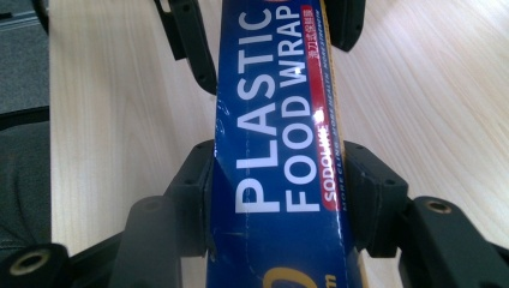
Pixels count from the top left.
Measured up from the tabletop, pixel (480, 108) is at 0 cm.
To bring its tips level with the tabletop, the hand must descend 12 cm.
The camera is 22 cm above the tabletop.
